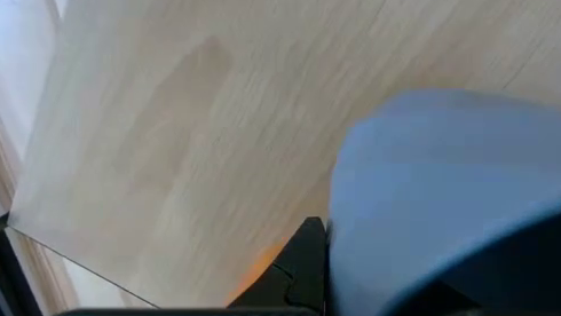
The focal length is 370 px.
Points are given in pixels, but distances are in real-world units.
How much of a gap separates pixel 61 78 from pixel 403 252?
16.8 cm

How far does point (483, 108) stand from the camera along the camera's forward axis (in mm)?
117

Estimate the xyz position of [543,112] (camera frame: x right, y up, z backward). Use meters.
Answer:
(0.086, 0.015, -0.116)

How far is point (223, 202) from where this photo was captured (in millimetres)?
175

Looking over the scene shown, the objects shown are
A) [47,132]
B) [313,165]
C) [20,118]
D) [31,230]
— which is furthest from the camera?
[20,118]

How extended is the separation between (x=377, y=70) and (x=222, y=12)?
2.55 inches

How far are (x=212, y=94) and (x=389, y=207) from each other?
0.330 feet

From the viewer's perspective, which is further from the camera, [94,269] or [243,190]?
[94,269]

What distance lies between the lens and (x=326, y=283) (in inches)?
2.75

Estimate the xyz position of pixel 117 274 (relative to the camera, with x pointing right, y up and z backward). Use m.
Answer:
(-0.087, -0.063, -0.202)

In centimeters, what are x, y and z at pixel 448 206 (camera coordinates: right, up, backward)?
(3.5, -1.0, -7.4)

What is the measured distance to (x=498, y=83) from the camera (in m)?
0.137

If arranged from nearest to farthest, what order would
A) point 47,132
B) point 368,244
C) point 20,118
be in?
point 368,244 < point 47,132 < point 20,118

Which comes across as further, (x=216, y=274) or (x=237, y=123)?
(x=216, y=274)

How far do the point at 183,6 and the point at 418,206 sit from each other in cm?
12.2

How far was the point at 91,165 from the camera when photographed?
0.600 ft

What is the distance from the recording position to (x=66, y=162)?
18.5 cm

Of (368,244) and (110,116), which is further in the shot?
(110,116)

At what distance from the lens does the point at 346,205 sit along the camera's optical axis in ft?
0.322

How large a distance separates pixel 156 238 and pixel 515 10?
18.4 cm

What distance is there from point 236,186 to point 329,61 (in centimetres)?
6.9

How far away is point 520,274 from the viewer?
111 mm

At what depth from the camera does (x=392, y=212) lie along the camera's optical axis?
0.082m
